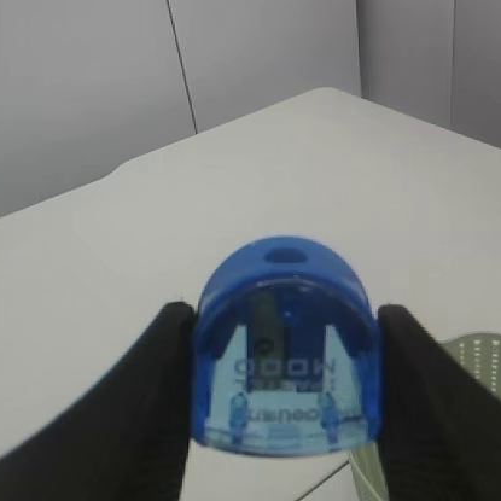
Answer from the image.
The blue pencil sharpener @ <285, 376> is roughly 3.4 cm across.
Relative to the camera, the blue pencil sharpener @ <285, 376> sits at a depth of 10.8 cm.
